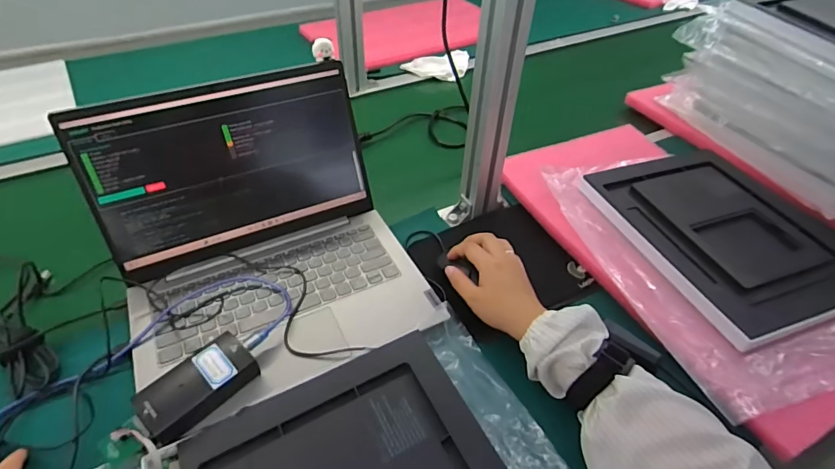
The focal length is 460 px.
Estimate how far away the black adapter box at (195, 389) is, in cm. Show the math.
Edge pixels: (142, 426), (248, 351)
Physical size ≈ 12.4 cm
Size in the image = sqrt((248 - 142)^2 + (426 - 351)^2) = 130 px
Depth = focal length * physical size / size in the image = 460 * 12.4 / 130 = 43.9 cm
